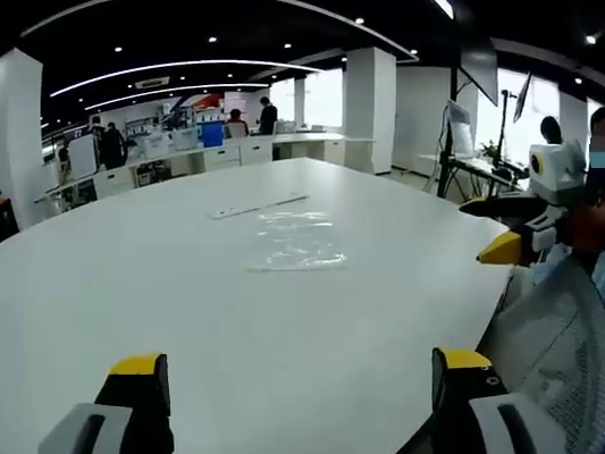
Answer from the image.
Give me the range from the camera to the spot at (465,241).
497 mm.

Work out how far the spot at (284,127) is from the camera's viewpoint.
4071 mm.

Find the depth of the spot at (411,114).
3990 mm.

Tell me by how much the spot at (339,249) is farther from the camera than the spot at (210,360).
232 mm.

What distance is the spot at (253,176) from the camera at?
1022 mm.

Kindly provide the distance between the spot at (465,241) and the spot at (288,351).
505 mm.

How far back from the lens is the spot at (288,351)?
241 mm.

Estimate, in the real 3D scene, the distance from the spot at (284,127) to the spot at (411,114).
2484 mm.

